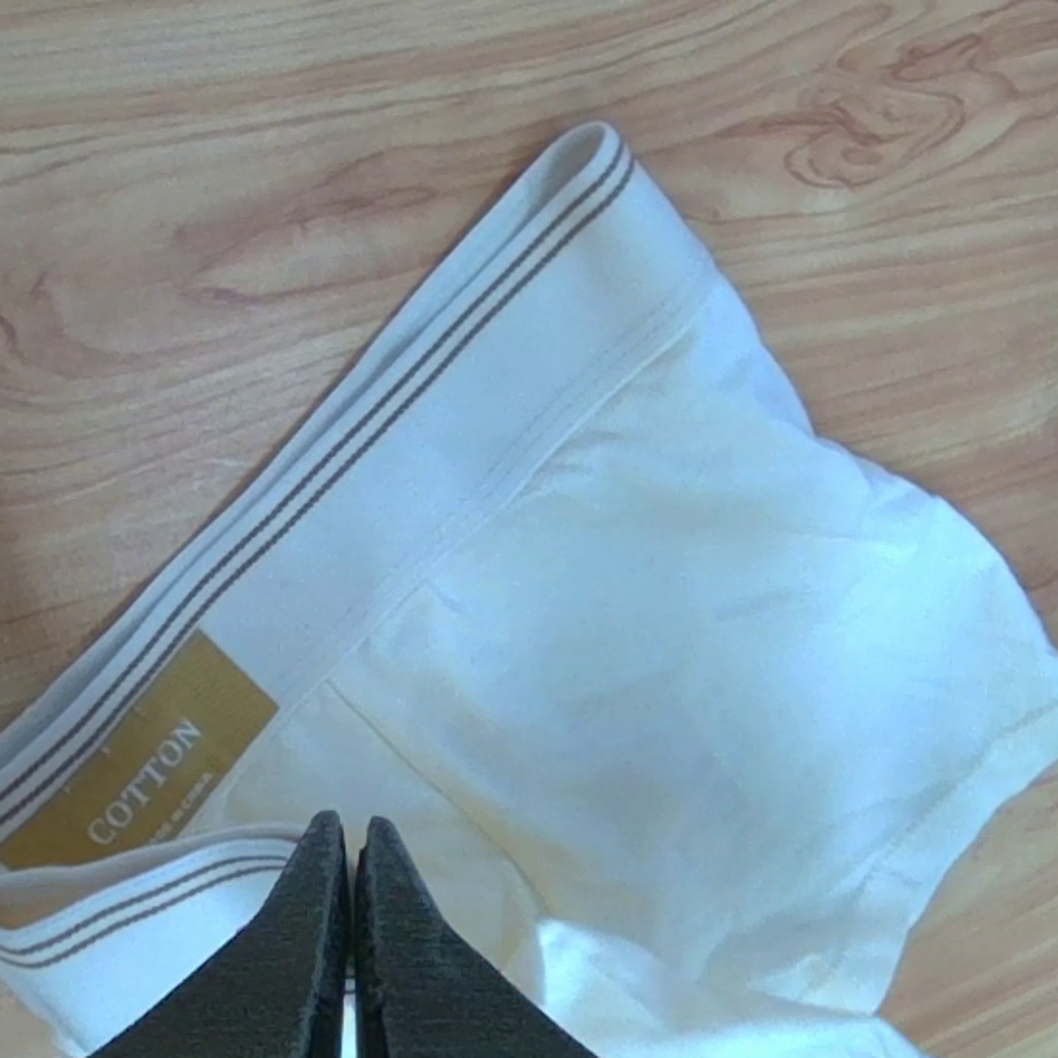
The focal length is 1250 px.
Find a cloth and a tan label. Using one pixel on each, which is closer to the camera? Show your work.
Cloth: pixel (577, 626), depth ~ 26.8 cm
Tan label: pixel (133, 793), depth ~ 24.3 cm
Depths: 24.3 < 26.8
Closer: tan label
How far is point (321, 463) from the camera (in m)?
0.236
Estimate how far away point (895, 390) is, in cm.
28.0
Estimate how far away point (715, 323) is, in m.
0.257
